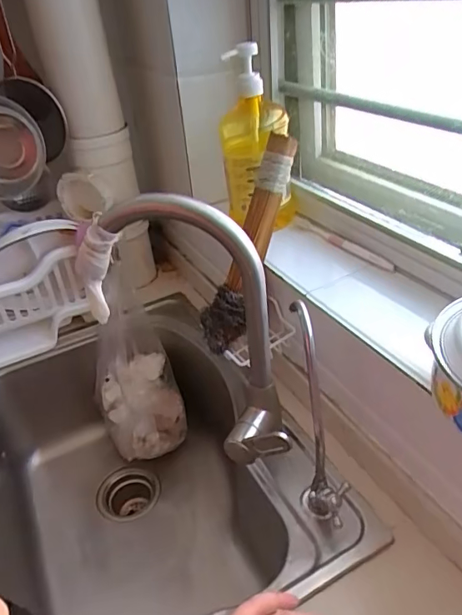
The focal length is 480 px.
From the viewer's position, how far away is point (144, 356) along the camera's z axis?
0.89m

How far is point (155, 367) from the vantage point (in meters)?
0.88

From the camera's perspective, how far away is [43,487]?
33.19 inches

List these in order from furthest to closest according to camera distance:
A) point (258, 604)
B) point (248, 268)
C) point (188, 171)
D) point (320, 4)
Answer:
point (188, 171), point (320, 4), point (248, 268), point (258, 604)

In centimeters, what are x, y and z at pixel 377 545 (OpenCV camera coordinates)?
(15.5, 25.2, 50.5)

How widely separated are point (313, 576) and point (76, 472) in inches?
20.85

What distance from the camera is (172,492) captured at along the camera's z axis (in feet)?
2.75

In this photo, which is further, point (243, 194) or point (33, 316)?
point (33, 316)

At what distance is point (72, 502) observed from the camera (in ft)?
2.73

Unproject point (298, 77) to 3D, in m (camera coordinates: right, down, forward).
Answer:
(0.105, -0.358, 0.744)

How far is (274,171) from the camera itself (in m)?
0.64

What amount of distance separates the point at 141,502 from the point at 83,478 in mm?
114

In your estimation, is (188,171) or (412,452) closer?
(412,452)

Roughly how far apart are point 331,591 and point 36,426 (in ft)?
1.93

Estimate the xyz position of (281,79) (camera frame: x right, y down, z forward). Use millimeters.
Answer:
(78, -352, 737)

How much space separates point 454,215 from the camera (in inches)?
21.25

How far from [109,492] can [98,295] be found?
475 mm

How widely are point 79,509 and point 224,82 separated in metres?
0.75

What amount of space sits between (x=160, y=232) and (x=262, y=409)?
528 mm

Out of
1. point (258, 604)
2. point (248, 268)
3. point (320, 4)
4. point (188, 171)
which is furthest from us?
point (188, 171)

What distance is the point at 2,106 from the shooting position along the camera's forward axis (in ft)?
2.63

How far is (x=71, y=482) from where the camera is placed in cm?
85.3

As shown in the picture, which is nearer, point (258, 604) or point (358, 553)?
point (258, 604)
